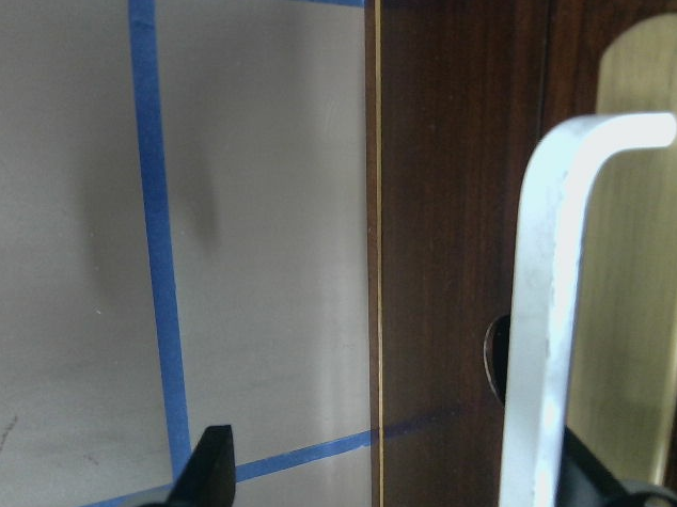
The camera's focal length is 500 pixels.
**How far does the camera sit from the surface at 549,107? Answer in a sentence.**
It's 5.7 inches away.

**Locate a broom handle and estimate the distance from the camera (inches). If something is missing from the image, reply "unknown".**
unknown

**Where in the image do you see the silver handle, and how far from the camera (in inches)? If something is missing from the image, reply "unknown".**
541,318, 4.3 inches

